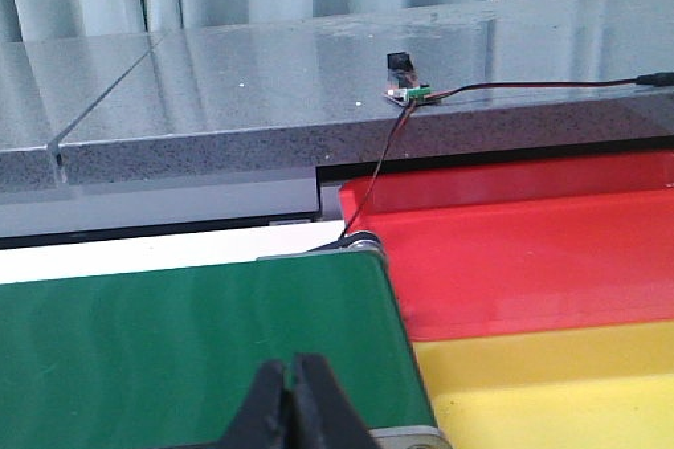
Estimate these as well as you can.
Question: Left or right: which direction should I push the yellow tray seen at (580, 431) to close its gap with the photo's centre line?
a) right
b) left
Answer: b

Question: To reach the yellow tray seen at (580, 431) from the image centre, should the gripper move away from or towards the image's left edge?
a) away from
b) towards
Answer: a

